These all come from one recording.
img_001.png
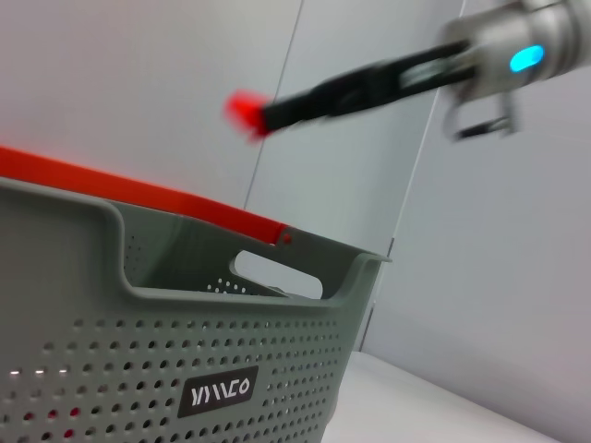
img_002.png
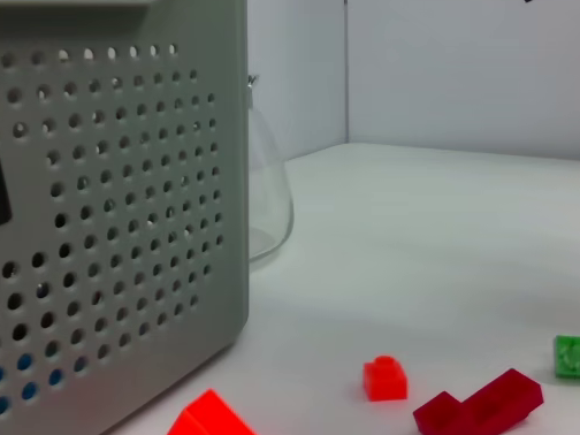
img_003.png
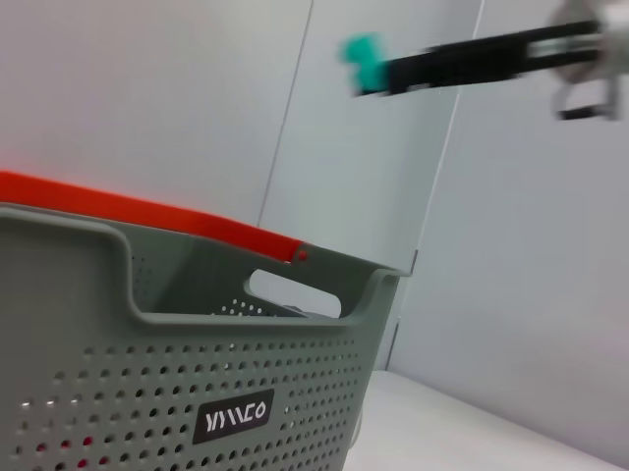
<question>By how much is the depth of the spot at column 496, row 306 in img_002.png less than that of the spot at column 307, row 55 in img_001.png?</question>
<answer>31 centimeters.</answer>
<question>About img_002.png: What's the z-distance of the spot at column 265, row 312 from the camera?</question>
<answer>38 centimeters.</answer>
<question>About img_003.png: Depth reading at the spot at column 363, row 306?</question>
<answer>40 centimeters.</answer>
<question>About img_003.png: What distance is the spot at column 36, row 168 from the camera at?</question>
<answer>48 centimeters.</answer>
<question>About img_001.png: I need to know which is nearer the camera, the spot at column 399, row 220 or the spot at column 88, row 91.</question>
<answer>The spot at column 88, row 91.</answer>
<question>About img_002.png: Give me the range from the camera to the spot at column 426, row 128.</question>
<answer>80 centimeters.</answer>
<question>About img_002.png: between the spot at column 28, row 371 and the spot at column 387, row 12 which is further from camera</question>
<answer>The spot at column 387, row 12.</answer>
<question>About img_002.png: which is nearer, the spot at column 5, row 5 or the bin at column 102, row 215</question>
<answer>The spot at column 5, row 5.</answer>
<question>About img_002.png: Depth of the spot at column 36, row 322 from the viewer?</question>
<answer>22 centimeters.</answer>
